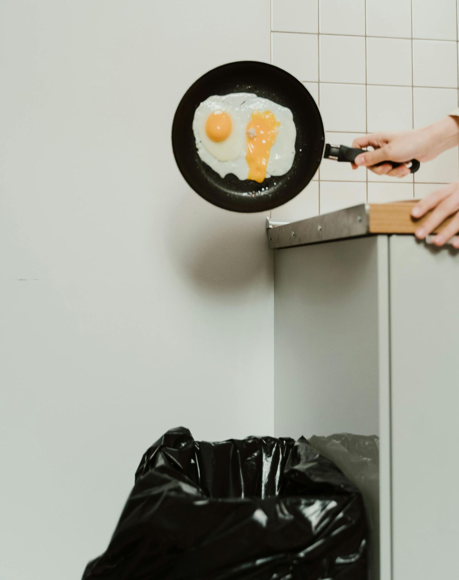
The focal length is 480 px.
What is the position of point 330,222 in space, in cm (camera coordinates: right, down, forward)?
(19, -13, 91)

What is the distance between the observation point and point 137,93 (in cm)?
134

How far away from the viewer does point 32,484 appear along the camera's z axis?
1318 millimetres

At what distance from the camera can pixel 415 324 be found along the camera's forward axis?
0.79m

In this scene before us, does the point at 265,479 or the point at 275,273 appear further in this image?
the point at 275,273

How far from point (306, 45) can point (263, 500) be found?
1.22 metres

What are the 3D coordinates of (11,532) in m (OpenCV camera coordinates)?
(-0.59, 0.66, 1.31)

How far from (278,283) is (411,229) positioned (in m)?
0.60

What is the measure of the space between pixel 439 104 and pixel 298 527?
4.15 ft

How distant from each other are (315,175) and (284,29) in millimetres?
422

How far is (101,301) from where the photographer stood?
1.33 meters

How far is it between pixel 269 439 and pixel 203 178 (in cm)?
59

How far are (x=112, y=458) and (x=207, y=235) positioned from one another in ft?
2.22

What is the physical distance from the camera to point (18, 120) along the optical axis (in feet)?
4.29

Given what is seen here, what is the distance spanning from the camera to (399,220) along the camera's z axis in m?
0.77

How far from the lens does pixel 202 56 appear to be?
1.35m

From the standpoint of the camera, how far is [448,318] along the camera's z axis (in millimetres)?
797

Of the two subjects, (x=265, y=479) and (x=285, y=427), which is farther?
(x=285, y=427)

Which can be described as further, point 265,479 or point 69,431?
point 69,431

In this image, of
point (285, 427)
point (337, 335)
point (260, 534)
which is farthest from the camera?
point (285, 427)

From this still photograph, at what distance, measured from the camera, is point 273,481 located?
102 cm

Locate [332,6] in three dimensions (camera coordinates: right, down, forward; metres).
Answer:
(0.30, -0.81, 1.39)

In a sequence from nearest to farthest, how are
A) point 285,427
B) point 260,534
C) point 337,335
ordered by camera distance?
point 260,534, point 337,335, point 285,427
